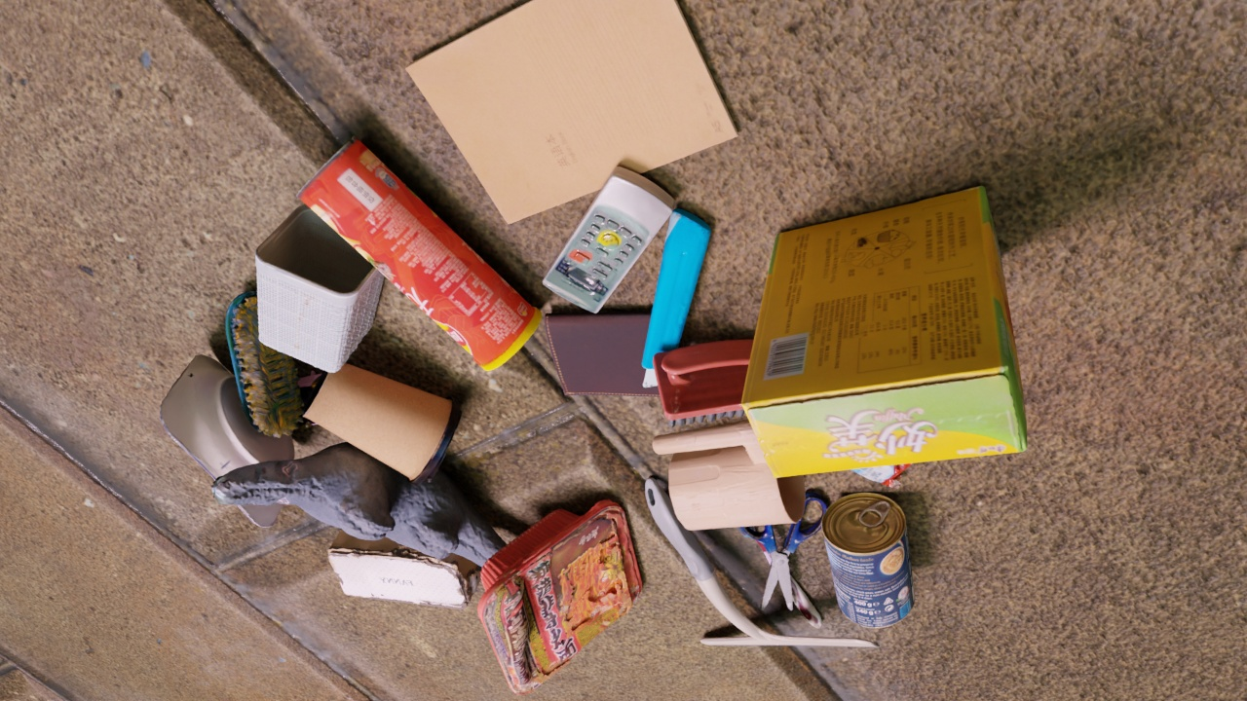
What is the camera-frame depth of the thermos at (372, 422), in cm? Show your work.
Opposite edges: (315, 390), (446, 450)
Real size parallel to the image plane ≈ 13.8 cm
Apparent size = √((446 − 315)² + (450 − 390)²) = 144 px
Focal length ≈ 890 px
Distance = focal length × real size / apparent size = 890 × 13.8 / 144 = 85.3 cm
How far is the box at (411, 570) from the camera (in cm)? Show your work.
Opposite edges: (328, 559), (476, 582)
Real size parallel to the image plane ≈ 17.5 cm
Apparent size = √((476 − 328)² + (582 − 559)²) = 150 px
Distance = focal length × real size / apparent size = 890 × 17.5 / 150 = 103.8 cm
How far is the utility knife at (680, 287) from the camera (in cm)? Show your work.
Opposite edges: (690, 212), (655, 386)
Real size parallel to the image plane ≈ 14.7 cm
Apparent size = √((690 − 655)² + (386 − 212)²) = 177 px
Distance = focal length × real size / apparent size = 890 × 14.7 / 177 = 73.9 cm
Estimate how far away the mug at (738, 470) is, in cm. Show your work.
Opposite edges: (667, 480), (804, 480)
Real size parallel to the image plane ≈ 12.3 cm
Apparent size = 804 − 667 = 137 px
Distance = focal length × real size / apparent size = 890 × 12.3 / 137 = 79.9 cm
